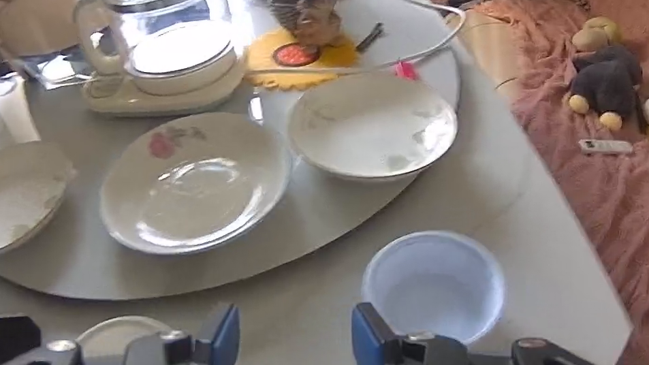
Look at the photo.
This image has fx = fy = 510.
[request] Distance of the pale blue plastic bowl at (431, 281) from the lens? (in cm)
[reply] 44.8 centimeters.
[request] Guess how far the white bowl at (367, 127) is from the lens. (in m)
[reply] 0.573 meters.
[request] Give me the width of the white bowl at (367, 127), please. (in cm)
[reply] 18.3 centimeters.
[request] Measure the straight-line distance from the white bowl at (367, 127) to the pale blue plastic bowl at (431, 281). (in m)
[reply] 0.205 meters.
